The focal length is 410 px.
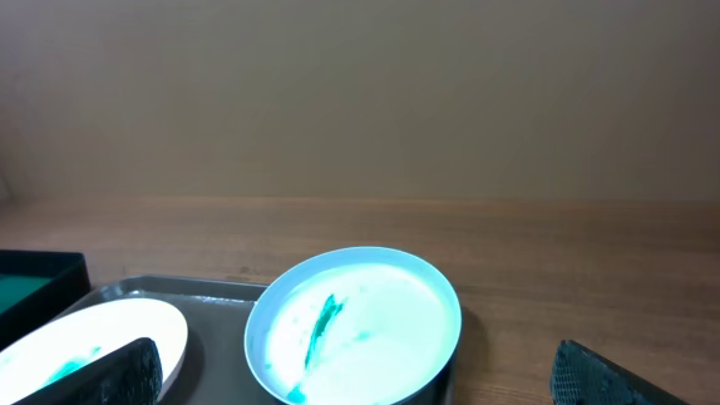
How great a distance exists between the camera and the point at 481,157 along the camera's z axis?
1.911 ft

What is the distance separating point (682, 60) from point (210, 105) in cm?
64.6

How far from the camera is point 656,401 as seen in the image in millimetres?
65

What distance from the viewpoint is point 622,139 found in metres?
0.526

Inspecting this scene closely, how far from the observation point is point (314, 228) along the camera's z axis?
0.579 metres

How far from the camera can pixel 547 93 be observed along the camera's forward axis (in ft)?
1.725

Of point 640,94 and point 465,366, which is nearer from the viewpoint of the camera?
point 465,366

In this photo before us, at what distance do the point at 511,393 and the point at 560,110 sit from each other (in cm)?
38.0

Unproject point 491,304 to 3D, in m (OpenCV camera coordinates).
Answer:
(0.126, 0.098, 0.391)

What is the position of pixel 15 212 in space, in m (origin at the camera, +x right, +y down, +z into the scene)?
(-0.673, 0.020, 0.782)

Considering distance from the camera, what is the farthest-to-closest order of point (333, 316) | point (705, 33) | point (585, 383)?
point (705, 33) → point (333, 316) → point (585, 383)

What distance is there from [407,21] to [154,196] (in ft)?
1.839

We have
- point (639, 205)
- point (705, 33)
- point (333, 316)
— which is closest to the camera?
point (333, 316)

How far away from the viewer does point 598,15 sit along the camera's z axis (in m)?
0.476

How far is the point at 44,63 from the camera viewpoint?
70.7cm

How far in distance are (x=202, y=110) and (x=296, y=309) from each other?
0.427 m

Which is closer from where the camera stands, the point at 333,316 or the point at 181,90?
the point at 333,316

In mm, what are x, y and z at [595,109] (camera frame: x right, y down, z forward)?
(300, -118, 519)

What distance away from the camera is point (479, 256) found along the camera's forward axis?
470 mm

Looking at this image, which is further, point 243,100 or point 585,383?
point 243,100

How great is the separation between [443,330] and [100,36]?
2.284 feet

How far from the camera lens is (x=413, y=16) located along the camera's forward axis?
1.729 ft

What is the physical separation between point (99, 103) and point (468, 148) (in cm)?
63.6
